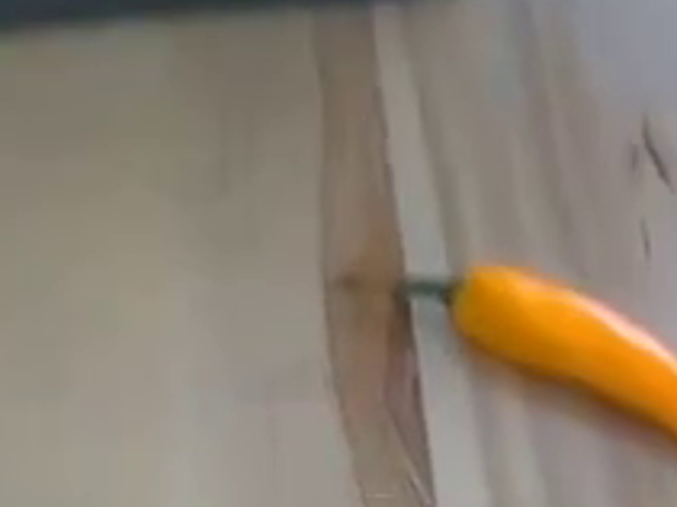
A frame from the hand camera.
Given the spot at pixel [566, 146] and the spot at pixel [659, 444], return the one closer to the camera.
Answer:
The closer one is the spot at pixel [659, 444].
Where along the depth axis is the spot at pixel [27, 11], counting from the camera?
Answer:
22.6 cm from the camera.
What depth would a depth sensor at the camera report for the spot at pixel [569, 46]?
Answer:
About 21.5 cm.
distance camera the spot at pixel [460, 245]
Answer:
Somewhere near 19.3 cm.
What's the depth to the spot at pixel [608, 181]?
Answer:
I'd say 19.7 cm.
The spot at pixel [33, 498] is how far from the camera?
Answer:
Close to 17.8 cm.
